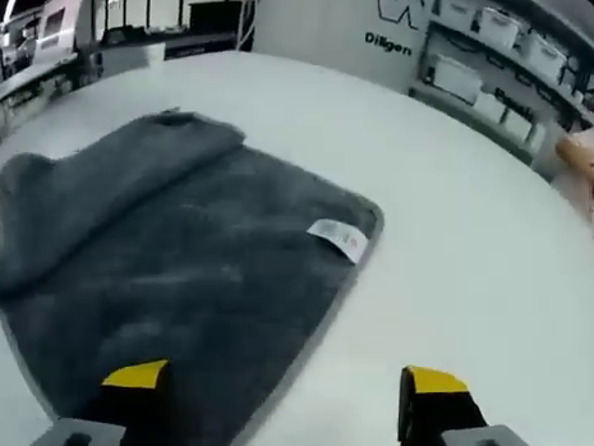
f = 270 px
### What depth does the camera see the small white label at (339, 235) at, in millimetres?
The small white label at (339, 235) sits about 240 millimetres away.

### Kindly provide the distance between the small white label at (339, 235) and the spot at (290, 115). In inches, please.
Straight line: 11.6 inches.

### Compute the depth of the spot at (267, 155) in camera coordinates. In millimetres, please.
That's 326 millimetres.

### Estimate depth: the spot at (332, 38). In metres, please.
About 2.528 metres.

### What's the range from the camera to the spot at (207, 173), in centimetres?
It's roughly 27.9 centimetres from the lens.

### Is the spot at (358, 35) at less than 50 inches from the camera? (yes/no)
No.

